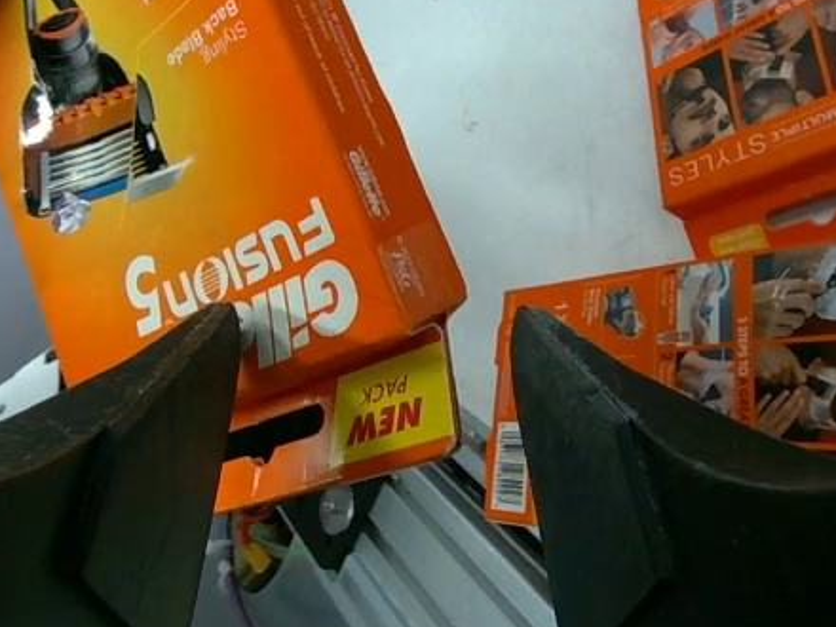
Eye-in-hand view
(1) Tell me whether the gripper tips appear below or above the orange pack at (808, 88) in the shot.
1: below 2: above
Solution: 1
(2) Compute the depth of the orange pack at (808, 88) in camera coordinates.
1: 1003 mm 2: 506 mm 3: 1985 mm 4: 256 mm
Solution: 4
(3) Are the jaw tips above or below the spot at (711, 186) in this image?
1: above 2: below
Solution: 2
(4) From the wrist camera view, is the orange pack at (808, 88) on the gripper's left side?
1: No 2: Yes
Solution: 1
